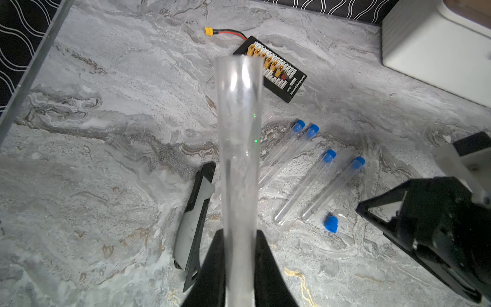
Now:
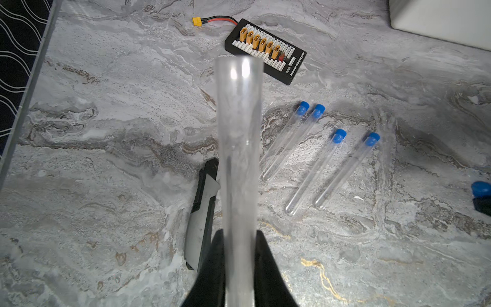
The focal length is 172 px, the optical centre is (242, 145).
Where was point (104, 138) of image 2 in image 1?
[105, 129]
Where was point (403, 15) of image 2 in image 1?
[394, 55]
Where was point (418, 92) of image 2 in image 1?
[401, 126]
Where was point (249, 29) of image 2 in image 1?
[257, 46]
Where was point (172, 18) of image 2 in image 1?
[185, 24]
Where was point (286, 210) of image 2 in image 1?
[275, 220]
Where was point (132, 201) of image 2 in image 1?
[125, 194]
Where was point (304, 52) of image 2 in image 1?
[304, 75]
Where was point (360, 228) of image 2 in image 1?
[341, 244]
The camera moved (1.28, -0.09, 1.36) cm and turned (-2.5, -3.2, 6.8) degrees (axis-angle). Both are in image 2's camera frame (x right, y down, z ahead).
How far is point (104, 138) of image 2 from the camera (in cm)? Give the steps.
Same point in image 1: (105, 129)
Lens distortion: small
Without the rotation = (105, 129) rotated by (2.5, 3.2, -6.8) degrees = (118, 137)
Parallax in x = 118 - 104 = 14 px
Pixels from centre = 118 - 242 = -124 px
Depth = (focal length · move right - pixels from centre · move ahead) / parallax = (172 · 1.28 - (-124) · 1.36) / 14 = (220.16 - (-168.64)) / 14 = 388.8 / 14 = 27.8 cm
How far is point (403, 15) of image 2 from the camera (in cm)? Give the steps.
Same point in image 1: (394, 55)
Lens distortion: small, but non-square pixels can throw off triangulation
Depth by eye ≈ 35.4 cm
